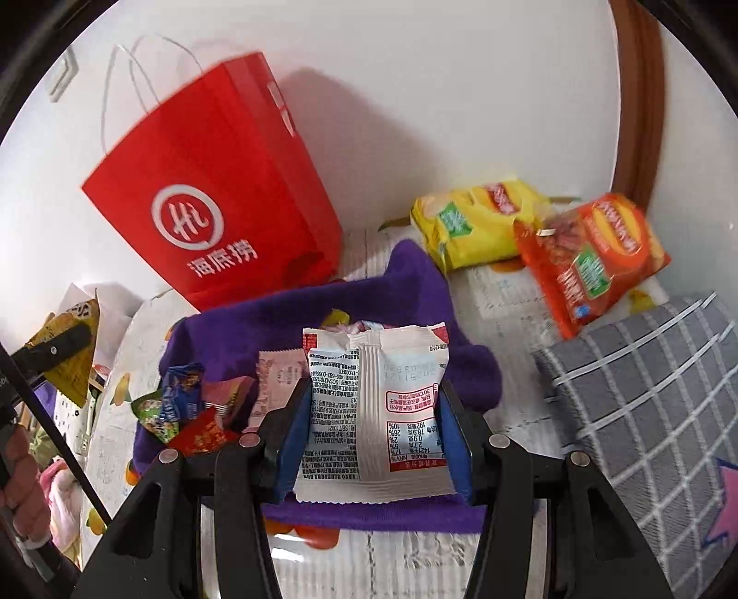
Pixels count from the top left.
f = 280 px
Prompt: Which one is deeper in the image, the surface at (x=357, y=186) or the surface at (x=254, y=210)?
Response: The surface at (x=357, y=186)

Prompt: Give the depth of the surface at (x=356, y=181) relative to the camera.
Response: ~13.5 inches

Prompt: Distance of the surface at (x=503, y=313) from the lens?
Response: ~9.7 inches

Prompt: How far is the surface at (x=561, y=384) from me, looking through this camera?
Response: ~6.4 inches

